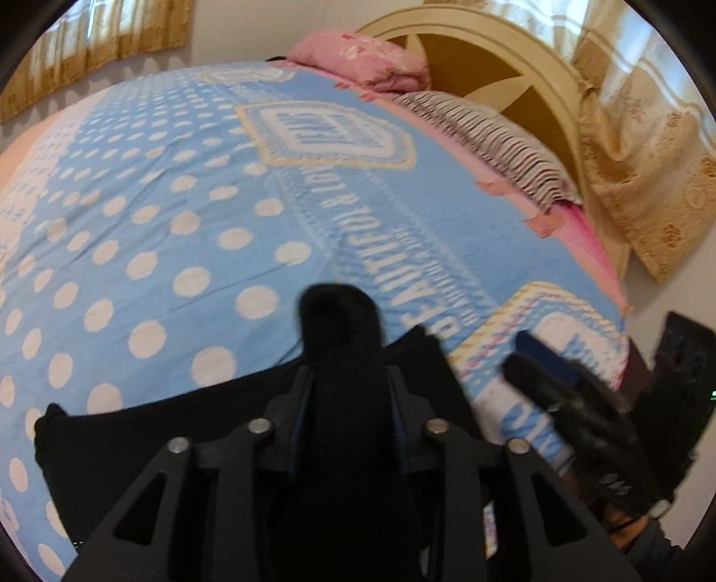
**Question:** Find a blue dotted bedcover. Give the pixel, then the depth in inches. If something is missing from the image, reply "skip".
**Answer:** (178, 223), 8.6 inches

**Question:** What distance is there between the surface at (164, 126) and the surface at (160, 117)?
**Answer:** 2.8 inches

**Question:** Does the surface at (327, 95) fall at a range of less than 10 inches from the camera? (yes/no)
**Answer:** No

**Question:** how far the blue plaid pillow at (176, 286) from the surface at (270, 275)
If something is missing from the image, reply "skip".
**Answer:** skip

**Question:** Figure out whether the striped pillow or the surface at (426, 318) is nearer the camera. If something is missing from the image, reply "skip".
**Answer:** The surface at (426, 318)

